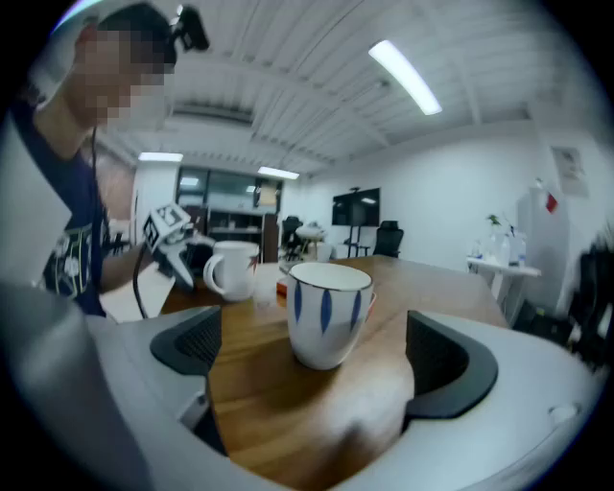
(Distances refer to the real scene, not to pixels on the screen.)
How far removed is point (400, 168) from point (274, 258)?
2.870 m

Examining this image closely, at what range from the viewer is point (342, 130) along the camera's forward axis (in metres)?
2.542

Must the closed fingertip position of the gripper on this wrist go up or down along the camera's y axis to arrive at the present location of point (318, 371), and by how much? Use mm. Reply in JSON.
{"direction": "down", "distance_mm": 73}

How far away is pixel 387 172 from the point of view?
2.616 meters

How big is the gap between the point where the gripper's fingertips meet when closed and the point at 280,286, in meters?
0.181

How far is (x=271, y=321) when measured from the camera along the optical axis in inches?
7.22

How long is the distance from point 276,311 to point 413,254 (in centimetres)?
270.8

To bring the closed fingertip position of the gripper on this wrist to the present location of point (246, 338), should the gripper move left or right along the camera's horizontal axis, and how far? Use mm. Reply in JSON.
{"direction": "left", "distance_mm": 69}

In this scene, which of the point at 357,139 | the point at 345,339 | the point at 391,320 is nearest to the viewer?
the point at 345,339

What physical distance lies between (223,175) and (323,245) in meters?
3.848

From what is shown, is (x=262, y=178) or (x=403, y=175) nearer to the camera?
(x=403, y=175)

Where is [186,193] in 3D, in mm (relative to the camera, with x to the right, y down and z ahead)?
(-3788, -1472, 3507)

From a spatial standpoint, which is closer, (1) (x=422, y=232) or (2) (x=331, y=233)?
(1) (x=422, y=232)

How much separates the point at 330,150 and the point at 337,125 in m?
0.993

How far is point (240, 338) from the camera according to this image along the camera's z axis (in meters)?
0.142

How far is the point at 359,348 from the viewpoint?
0.469ft

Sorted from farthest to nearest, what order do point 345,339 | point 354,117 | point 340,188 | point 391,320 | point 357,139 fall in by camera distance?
point 340,188
point 357,139
point 354,117
point 391,320
point 345,339

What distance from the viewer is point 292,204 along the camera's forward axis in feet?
15.702

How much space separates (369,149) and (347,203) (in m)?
1.512

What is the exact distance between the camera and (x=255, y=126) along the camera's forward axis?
8.063 feet

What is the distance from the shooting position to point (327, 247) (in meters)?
3.852

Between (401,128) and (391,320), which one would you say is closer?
(391,320)

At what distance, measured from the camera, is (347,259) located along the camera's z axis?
675mm

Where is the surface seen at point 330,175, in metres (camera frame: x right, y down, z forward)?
(0.607, -1.952, 4.074)

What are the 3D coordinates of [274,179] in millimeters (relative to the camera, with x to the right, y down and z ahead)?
(-1184, -2063, 4554)

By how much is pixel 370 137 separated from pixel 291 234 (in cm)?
282.8

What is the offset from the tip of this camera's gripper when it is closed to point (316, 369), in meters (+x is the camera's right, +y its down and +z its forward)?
(0.013, 0.072, 0.006)
